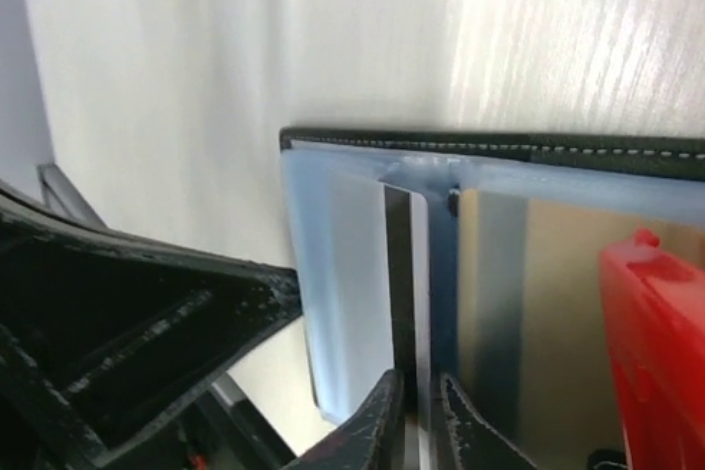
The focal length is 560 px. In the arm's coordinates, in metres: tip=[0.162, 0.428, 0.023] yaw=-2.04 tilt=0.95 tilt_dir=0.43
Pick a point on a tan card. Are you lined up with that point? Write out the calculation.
Tan card: pixel (577, 312)
Going straight down, the gripper lands at: (419, 378)
Error right in the image ≈ 0.046 m
Error up in the image ≈ 0.032 m
Image right, in the arm's axes = (cos(yaw), sin(yaw)) = (cos(-2.04), sin(-2.04)) = (-0.452, -0.892)
Image up, in the arm's axes = (-sin(yaw), cos(yaw)) = (0.892, -0.452)
Move = error right × image right + error up × image up = 0.046 × (-0.452, -0.892) + 0.032 × (0.892, -0.452) = (0.008, -0.055) m
Goal = tip + move = (0.162, 0.428) + (0.008, -0.055) = (0.170, 0.373) m
Length of the move = √(0.008² + (-0.055)²) = 0.056 m
Lined up (within 0.02 m)? 0.056 ≥ 0.02, so no
